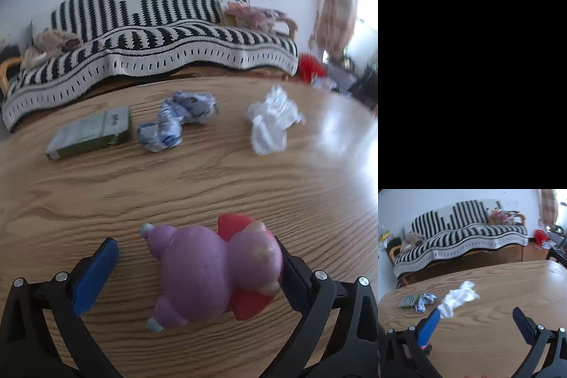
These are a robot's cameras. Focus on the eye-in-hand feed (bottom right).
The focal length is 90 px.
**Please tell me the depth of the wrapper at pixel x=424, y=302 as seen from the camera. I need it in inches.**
10.2 in

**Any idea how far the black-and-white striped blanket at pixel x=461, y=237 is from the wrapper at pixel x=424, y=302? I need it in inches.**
27.8 in

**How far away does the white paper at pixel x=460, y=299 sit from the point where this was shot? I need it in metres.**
0.241 m

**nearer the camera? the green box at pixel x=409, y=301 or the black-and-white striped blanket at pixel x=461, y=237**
The green box

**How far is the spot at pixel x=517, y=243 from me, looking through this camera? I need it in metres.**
0.827 m

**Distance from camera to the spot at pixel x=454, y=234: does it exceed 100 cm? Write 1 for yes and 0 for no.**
0

